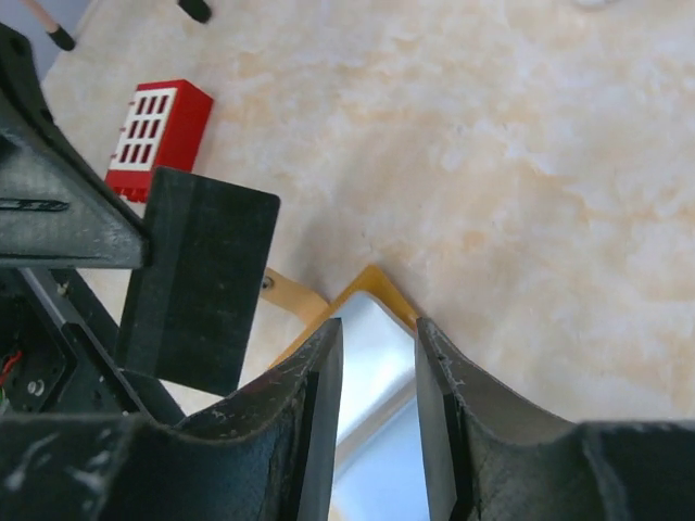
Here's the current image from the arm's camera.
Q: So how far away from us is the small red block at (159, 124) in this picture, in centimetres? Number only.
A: 39.2
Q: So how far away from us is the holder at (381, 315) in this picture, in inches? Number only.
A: 10.0
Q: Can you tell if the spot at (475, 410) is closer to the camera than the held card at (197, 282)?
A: yes
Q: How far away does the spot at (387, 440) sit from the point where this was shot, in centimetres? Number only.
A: 24.8
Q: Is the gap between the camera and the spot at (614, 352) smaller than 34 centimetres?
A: yes
